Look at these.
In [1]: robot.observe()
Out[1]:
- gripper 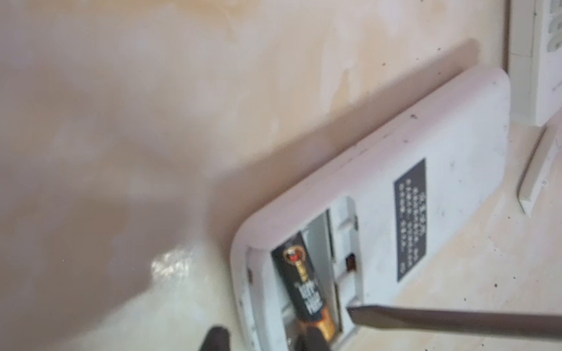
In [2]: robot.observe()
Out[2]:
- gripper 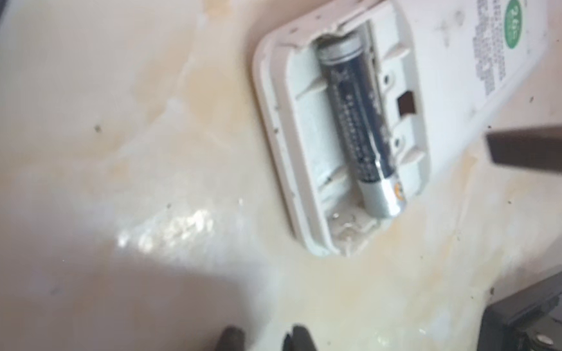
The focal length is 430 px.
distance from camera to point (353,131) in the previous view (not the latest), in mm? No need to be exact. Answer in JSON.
{"estimate_mm": 141}
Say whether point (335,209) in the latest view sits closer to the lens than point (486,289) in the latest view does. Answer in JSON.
{"estimate": true}
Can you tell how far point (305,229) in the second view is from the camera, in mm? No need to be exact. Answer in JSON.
{"estimate_mm": 107}
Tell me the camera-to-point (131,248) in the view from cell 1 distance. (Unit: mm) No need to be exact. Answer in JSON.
{"estimate_mm": 100}
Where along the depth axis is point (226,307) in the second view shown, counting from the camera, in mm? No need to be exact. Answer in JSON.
{"estimate_mm": 101}
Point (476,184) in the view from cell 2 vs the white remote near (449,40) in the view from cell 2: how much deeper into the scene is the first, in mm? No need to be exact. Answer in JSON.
{"estimate_mm": 72}
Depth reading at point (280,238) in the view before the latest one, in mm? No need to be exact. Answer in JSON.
{"estimate_mm": 112}
